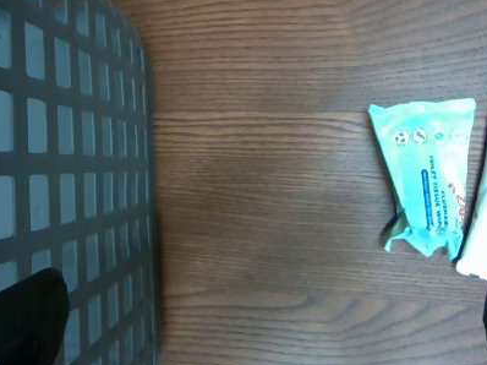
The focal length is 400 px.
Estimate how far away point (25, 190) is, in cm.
17.7
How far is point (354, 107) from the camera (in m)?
0.352
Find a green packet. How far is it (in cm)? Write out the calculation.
Pixel: (421, 129)
Edge pixels: (421, 101), (431, 254)
Apparent span = sqrt((431 - 421)^2 + (254 - 101)^2) = 153 px
Actual span ≈ 12.2 cm
Depth = focal length * actual span / apparent span = 400 * 12.2 / 153 = 31.9 cm
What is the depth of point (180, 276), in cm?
37.3
